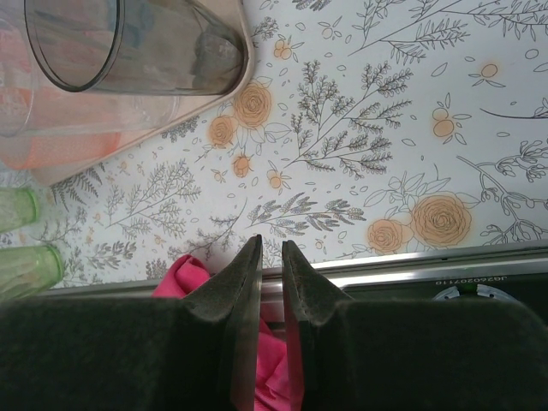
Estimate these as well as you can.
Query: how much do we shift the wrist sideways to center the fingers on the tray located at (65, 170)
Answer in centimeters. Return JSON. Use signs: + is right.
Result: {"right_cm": -27.6}
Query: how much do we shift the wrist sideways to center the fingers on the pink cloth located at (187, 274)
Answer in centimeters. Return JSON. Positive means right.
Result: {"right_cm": -8.2}
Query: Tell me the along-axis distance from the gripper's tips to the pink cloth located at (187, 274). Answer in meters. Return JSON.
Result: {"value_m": 0.072}
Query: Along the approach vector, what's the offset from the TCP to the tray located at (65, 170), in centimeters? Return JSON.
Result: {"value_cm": 23.4}
